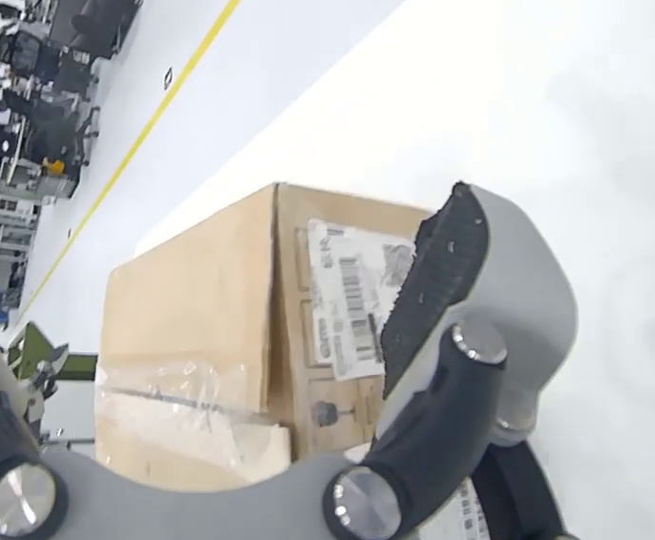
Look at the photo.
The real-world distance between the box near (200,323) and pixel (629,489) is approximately 9.6 inches.
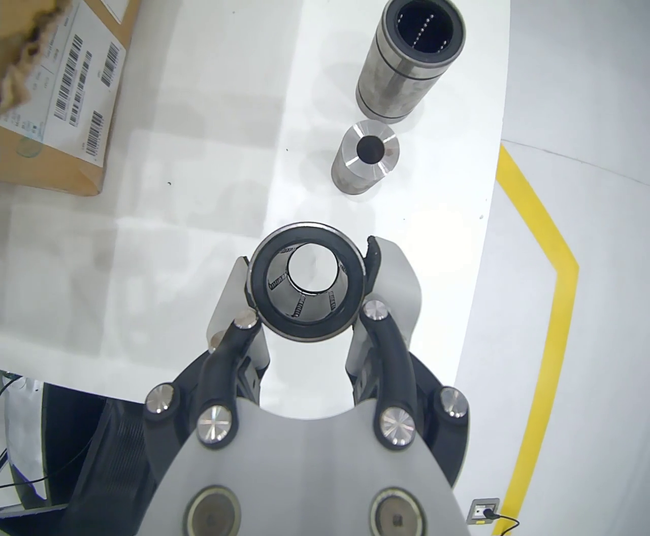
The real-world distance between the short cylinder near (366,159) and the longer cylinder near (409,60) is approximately 2.3 inches.
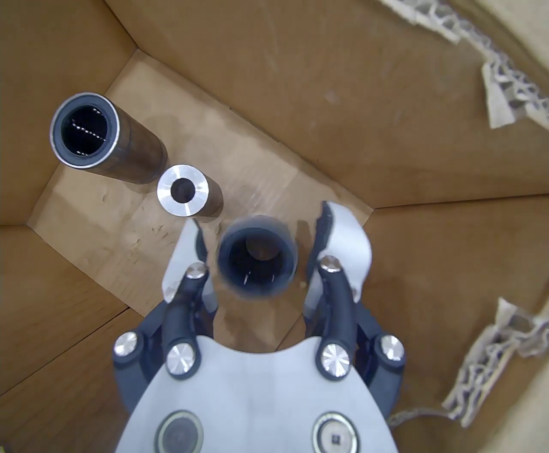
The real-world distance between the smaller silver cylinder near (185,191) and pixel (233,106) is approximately 3.7 inches.
